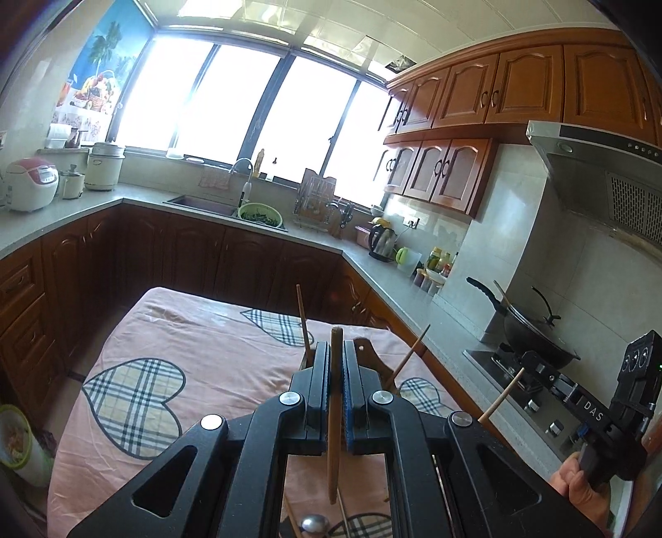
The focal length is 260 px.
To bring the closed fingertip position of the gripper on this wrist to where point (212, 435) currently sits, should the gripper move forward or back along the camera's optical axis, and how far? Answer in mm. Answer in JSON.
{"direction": "back", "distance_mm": 74}

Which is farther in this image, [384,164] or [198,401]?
[384,164]

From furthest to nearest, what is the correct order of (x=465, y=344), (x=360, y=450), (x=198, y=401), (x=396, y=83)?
(x=396, y=83) > (x=465, y=344) > (x=198, y=401) > (x=360, y=450)

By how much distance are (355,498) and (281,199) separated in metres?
1.907

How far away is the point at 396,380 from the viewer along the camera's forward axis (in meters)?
0.594

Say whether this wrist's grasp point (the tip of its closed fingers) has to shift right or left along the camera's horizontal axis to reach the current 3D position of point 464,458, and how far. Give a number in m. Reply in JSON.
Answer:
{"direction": "right", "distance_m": 0.034}

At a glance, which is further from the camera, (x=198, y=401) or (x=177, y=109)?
(x=177, y=109)

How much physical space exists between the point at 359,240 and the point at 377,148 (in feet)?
2.915

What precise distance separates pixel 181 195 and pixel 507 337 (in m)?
2.118

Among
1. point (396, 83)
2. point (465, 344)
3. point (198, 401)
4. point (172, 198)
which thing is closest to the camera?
point (198, 401)

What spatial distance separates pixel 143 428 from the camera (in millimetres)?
238

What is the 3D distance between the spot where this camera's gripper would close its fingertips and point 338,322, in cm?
129.8

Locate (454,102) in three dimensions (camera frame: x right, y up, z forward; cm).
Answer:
(65.7, 100.0, 102.4)

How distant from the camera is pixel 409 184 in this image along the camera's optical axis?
152.3cm

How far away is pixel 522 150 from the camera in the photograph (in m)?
0.798

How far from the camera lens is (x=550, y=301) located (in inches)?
32.92

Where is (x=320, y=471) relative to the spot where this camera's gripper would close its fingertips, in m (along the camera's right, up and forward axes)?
(-0.022, -0.247, 0.174)

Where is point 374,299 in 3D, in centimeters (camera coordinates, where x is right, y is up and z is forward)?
(17.8, -7.5, 115.7)

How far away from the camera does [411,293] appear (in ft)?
3.968

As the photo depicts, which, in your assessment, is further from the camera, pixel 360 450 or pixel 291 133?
pixel 291 133

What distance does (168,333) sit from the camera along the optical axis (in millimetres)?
445

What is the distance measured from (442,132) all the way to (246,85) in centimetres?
160.9

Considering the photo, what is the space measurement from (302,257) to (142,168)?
5.049 feet

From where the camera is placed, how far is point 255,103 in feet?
5.397

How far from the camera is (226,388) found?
0.390 m

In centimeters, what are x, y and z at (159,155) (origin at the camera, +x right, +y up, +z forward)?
(-139.5, 101.8, 147.6)

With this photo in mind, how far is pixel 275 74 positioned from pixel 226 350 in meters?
2.199
